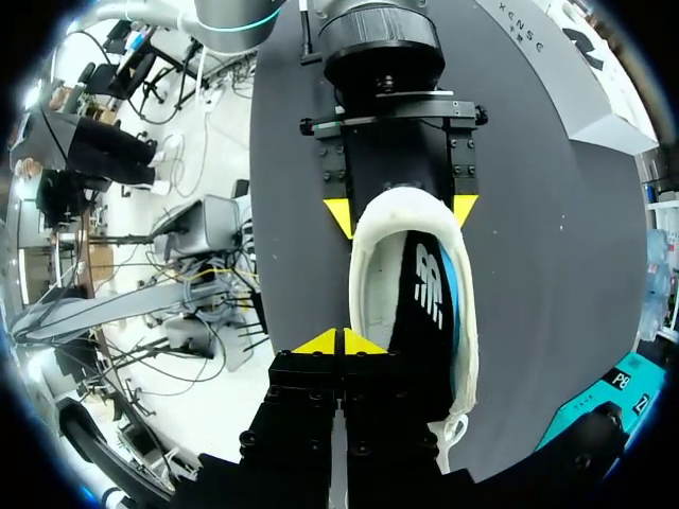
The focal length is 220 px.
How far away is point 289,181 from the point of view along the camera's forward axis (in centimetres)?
22.2

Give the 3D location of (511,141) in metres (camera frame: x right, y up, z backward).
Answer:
(0.184, 0.117, -0.169)

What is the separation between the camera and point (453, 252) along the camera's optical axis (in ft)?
0.350

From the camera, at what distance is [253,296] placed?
3.110ft

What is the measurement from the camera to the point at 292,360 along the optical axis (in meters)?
0.082

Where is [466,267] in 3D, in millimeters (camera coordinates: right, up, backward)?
(68, -10, -108)

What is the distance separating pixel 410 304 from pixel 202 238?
0.858 m

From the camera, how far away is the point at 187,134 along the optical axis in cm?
120.3

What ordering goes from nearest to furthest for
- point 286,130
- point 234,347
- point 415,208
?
point 415,208 < point 286,130 < point 234,347

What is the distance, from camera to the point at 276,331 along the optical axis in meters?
0.233

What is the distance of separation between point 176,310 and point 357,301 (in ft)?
3.047

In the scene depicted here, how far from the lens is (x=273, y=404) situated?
6.3 cm

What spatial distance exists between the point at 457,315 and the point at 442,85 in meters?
0.236

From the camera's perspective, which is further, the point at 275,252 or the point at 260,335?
the point at 260,335

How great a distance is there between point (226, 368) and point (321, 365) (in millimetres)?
959

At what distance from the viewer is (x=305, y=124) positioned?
0.530ft

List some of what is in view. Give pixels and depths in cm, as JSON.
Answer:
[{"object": "black insole", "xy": [424, 309], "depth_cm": 15.4}]

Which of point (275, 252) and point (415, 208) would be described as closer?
point (415, 208)
